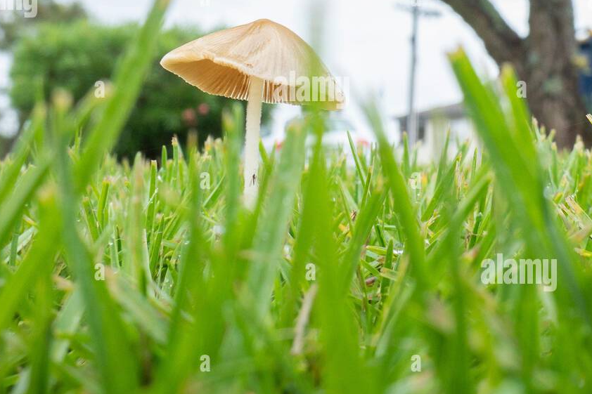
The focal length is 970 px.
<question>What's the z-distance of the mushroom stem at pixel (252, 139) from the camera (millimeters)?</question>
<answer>166</answer>
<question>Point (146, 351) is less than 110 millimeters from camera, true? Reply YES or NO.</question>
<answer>NO</answer>
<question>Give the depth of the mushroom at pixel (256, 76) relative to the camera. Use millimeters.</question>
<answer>165</answer>
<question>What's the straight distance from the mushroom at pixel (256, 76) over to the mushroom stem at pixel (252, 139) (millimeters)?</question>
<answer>11</answer>
